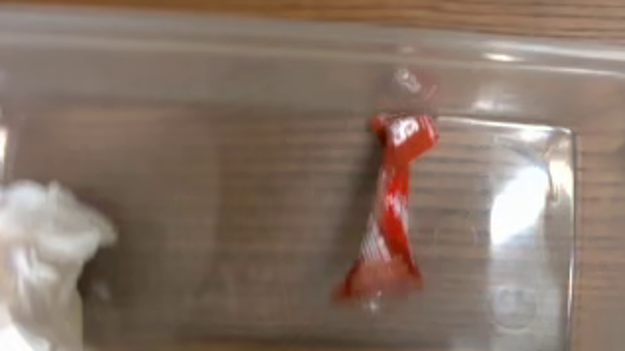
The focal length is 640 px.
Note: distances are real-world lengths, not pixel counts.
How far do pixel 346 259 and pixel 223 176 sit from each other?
0.06 meters

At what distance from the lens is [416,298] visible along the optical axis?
273 millimetres

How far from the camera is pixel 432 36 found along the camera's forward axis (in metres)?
0.18

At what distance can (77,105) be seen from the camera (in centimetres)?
29.8

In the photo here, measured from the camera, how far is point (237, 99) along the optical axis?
0.932ft

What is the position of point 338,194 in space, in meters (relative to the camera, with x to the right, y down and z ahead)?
(0.012, 0.008, 0.279)

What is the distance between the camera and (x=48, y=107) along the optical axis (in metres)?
0.30

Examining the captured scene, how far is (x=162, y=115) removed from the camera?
0.29 metres

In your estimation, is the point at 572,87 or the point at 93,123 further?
the point at 93,123

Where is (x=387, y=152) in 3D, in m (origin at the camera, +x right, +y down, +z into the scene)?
(0.033, -0.010, 0.275)

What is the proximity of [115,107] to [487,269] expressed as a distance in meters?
0.18

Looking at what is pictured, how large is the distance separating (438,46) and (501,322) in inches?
5.47

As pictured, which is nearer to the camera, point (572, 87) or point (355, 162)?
point (572, 87)

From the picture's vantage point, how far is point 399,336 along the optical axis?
0.27 m

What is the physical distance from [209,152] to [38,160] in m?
0.08

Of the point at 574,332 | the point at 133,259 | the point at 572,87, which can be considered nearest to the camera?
the point at 572,87

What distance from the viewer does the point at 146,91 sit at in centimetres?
28.7

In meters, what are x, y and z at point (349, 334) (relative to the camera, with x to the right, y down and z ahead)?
(0.017, 0.068, 0.277)

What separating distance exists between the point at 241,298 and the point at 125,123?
92 mm

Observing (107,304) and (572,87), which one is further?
(107,304)

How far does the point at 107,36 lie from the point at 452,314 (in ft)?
0.56

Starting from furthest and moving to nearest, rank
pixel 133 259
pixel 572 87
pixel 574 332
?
pixel 133 259
pixel 574 332
pixel 572 87

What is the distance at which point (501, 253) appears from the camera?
10.51 inches
